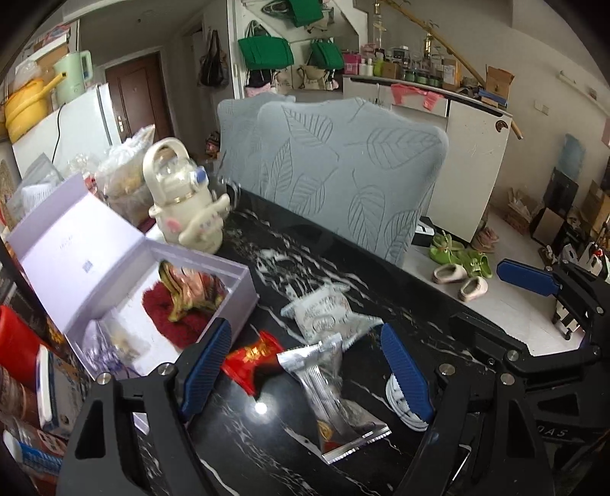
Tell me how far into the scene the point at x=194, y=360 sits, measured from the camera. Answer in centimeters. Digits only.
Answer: 7.6
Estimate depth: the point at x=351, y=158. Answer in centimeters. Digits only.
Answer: 43.6
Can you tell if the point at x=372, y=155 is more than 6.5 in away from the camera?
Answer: Yes
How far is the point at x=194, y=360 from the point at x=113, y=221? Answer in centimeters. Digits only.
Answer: 39.7
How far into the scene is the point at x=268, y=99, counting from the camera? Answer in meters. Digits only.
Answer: 0.722
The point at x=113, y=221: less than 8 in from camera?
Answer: No
